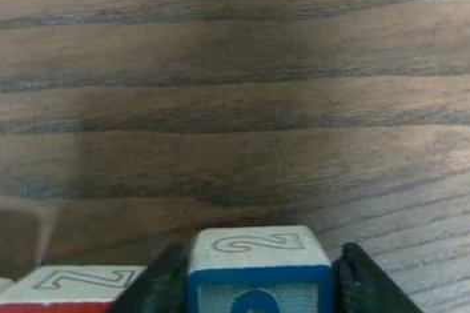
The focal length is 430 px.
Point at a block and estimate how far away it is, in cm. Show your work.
Location: (258, 283)
Edge pixels: (188, 291), (332, 291)
Size in pixels = 332 − 188 = 144 px
Physical size ≈ 2.6 cm
Distance from the camera = focal length × physical size / size in pixels = 430 × 2.6 / 144 = 7.8 cm
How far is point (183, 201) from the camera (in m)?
0.12
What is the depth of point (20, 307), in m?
0.08
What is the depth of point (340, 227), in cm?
12.2
